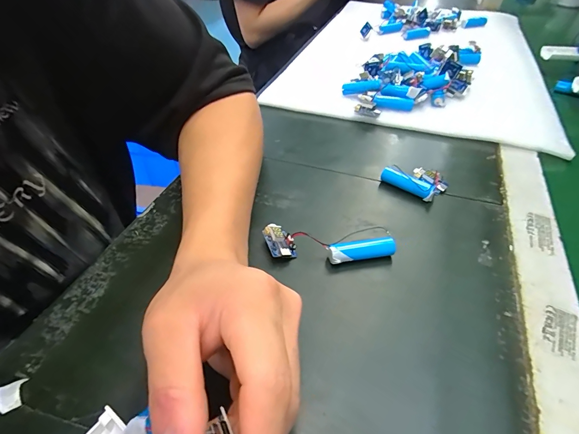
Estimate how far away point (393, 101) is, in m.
0.41
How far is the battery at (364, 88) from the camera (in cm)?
44.4
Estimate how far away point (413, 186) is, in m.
0.32
